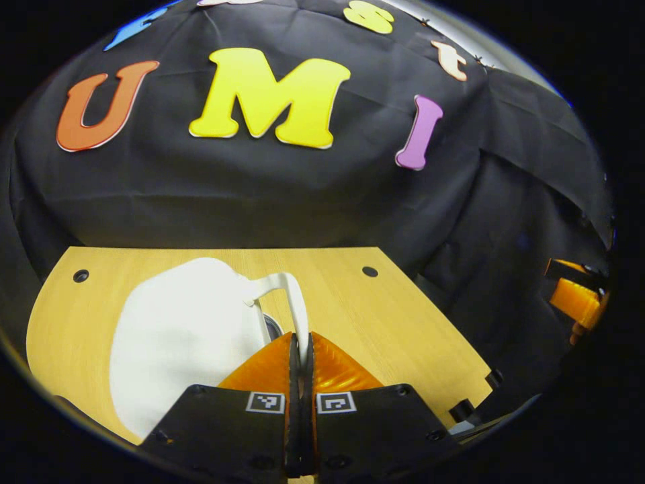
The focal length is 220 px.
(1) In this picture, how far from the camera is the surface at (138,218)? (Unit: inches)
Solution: 15.5
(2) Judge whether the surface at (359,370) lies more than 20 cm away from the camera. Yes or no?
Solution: No.
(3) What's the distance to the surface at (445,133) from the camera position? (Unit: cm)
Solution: 55.7
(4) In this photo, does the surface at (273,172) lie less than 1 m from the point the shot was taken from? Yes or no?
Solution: Yes.
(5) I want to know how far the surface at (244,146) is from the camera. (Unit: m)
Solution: 0.416
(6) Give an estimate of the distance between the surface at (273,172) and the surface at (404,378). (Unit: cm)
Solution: 60.1
